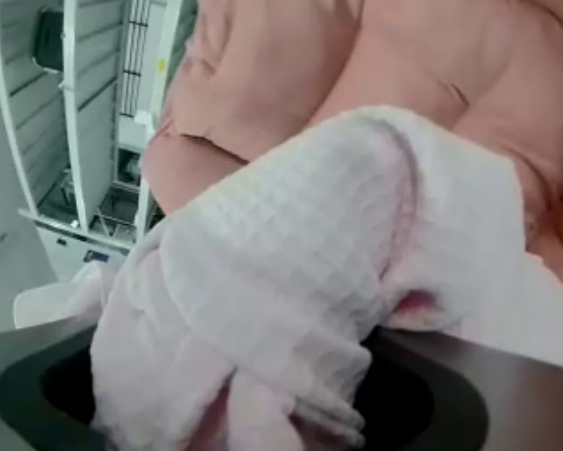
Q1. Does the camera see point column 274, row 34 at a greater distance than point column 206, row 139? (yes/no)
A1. No.

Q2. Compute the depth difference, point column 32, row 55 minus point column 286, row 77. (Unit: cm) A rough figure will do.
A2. 44

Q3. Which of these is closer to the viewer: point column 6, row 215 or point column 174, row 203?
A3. point column 174, row 203

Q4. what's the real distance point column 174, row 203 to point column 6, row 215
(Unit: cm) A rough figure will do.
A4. 351

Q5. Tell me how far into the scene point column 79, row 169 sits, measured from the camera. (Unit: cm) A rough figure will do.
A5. 120

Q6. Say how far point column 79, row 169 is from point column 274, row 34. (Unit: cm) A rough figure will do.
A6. 147

